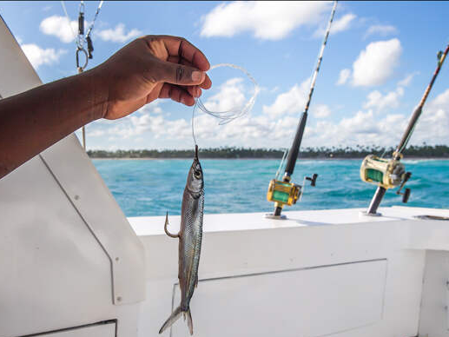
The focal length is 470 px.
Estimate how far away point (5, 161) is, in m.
0.608
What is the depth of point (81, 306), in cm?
99.2
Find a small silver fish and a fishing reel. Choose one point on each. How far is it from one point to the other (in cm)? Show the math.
Small silver fish: pixel (189, 241), depth ≈ 65.8 cm
Fishing reel: pixel (386, 174), depth ≈ 162.2 cm
Offset in the image plane ≈ 61.4 cm
Depth offset = 162.2 - 65.8 = 96.4 cm
Straight-line distance = √(offset in the image plane² + depth offset²) = √(61.4² + 96.4²) = 114.3 cm
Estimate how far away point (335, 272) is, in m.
1.454
